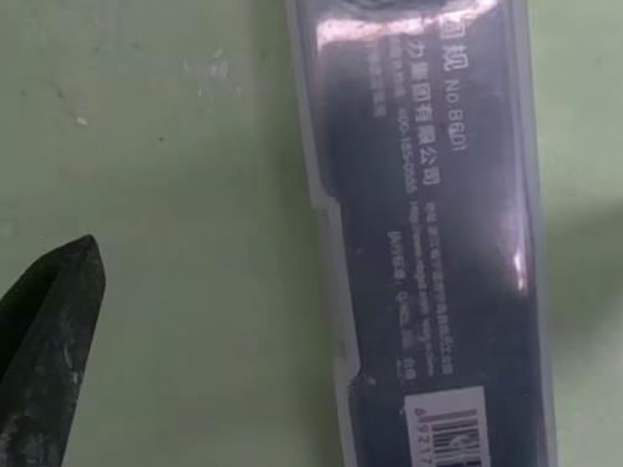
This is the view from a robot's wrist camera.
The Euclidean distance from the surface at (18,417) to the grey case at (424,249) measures 7 centimetres.
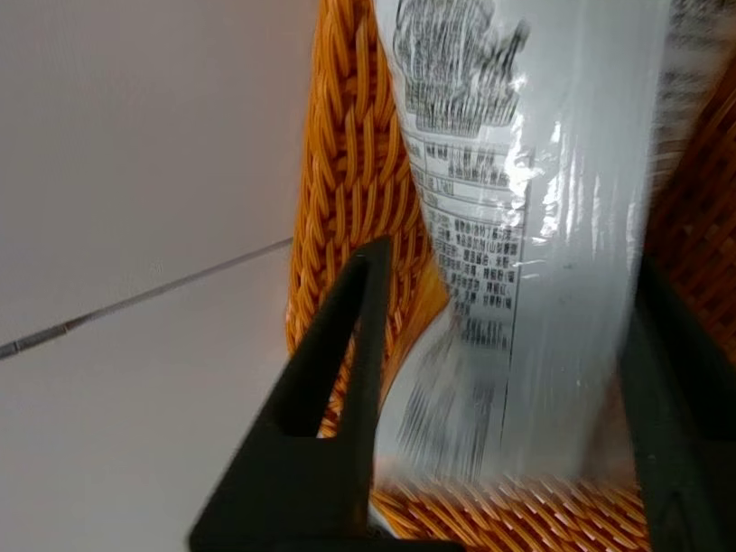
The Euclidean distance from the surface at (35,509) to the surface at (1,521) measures 1 centimetre.
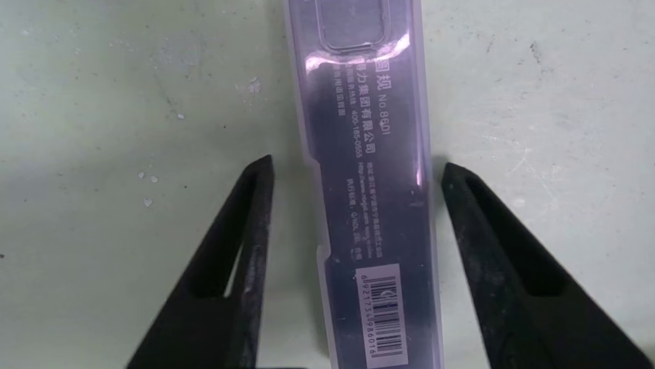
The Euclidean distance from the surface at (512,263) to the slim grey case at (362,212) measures 4 centimetres.
